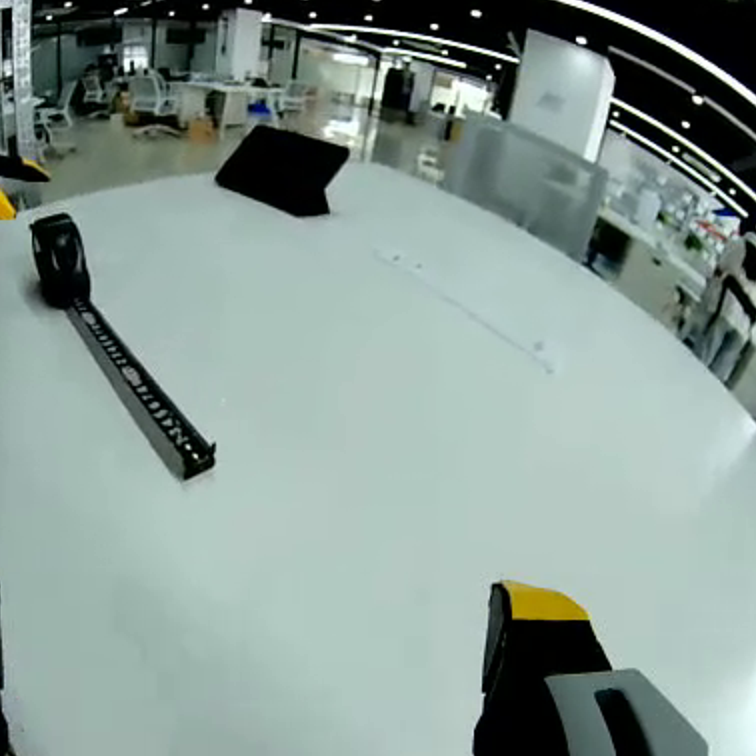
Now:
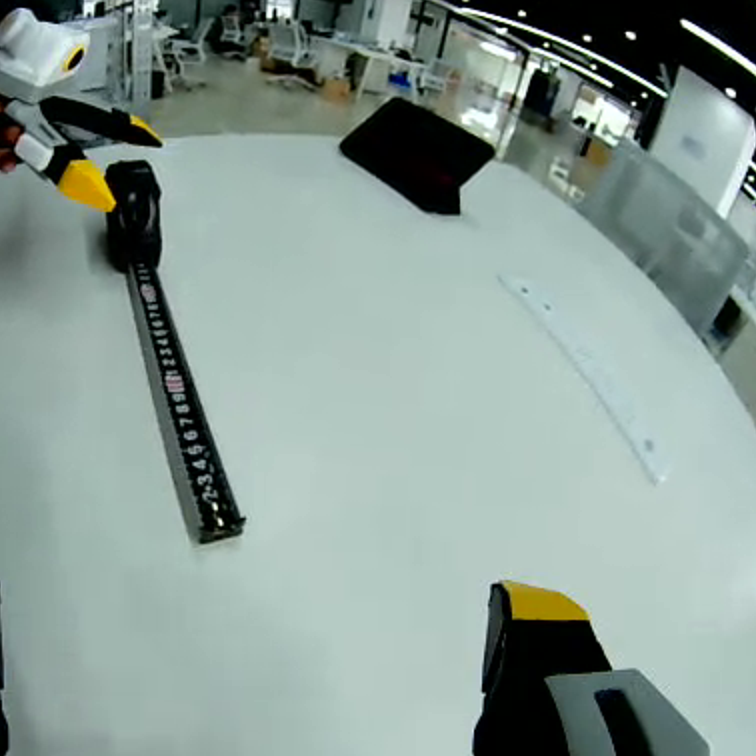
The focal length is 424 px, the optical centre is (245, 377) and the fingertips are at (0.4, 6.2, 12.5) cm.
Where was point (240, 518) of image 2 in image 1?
[211, 450]
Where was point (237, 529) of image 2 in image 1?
[210, 459]
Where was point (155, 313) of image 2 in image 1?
[99, 330]
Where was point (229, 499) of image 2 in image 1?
[198, 438]
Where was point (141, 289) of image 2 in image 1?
[81, 316]
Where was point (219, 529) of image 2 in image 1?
[197, 461]
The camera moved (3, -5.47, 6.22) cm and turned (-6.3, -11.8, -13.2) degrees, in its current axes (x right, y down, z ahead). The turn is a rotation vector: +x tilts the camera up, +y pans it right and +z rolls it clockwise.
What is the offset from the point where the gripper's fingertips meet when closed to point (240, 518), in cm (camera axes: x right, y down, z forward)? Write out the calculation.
Same point in image 1: (211, 450)
Lens distortion: small
Without the rotation = (211, 450) rotated by (6.3, 11.8, 13.2) degrees = (288, 403)
Shift in y = 403 - 518 = -115 px
Pixels from centre = 403 - 377 = 26 px
Depth = (focal length × move down - pixels from centre × move ahead) / shift = (424 × (-5.47) - 26 × 6.22) / (-115) = (-2319.28 - 161.72) / (-115) = -2481 / (-115) = 21.6 cm
Right of the camera ≈ -0.2 cm
Down from the camera ≈ 7.5 cm
From the fingertips = (right, down, depth) - fingertips = (-0.2, 7.5, 21.6) - (0.4, 6.2, 12.5) = (-0.6, 1.3, 9.1) cm
Would closing now pinch that exact spot? no
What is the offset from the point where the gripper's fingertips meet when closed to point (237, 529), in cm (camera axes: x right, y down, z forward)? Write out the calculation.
Same point in image 1: (210, 459)
Lens distortion: small
Without the rotation = (210, 459) rotated by (6.3, 11.8, 13.2) degrees = (285, 412)
Shift in y = 412 - 529 = -117 px
Pixels from centre = 412 - 377 = 35 px
Depth = (focal length × move down - pixels from centre × move ahead) / shift = (424 × (-5.47) - 35 × 6.22) / (-117) = (-2319.28 - 217.7) / (-117) = -2536.98 / (-117) = 21.7 cm
Right of the camera ≈ -0.4 cm
Down from the camera ≈ 8.1 cm
From the fingertips = (right, down, depth) - fingertips = (-0.4, 8.1, 21.7) - (0.4, 6.2, 12.5) = (-0.8, 1.9, 9.2) cm
Would closing now pinch that exact spot? no
